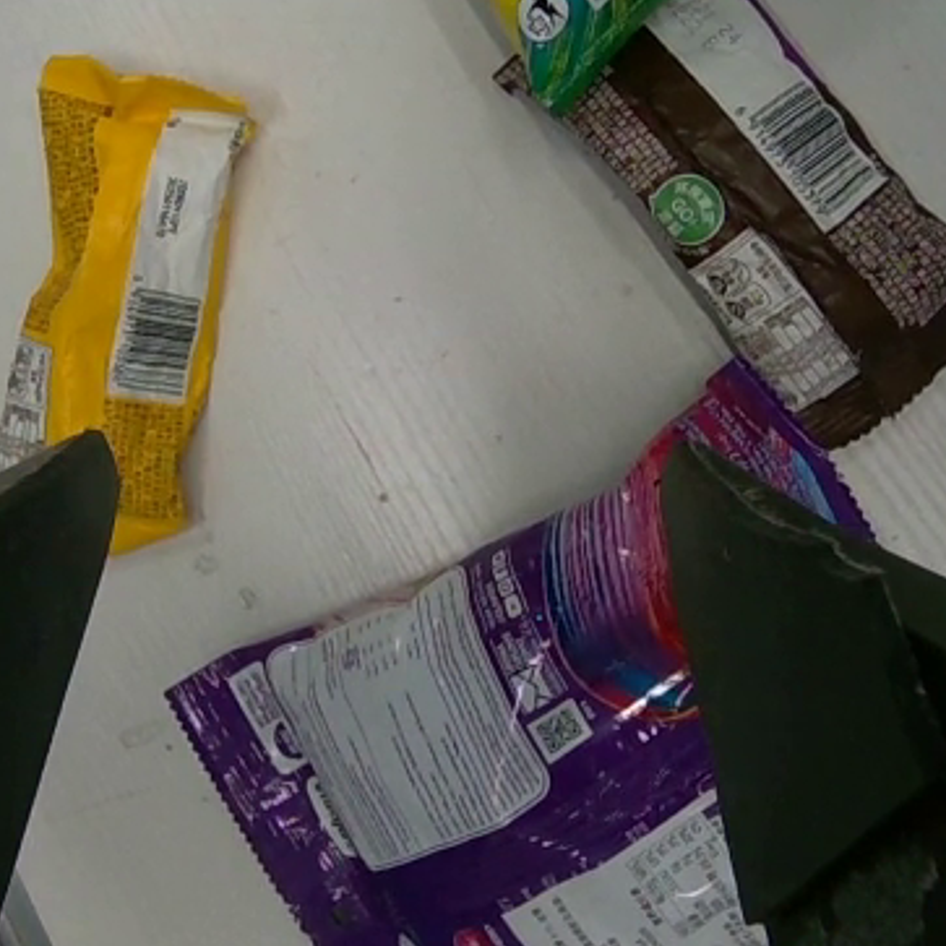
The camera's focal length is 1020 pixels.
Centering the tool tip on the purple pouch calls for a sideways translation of 1.3 centimetres to the right.
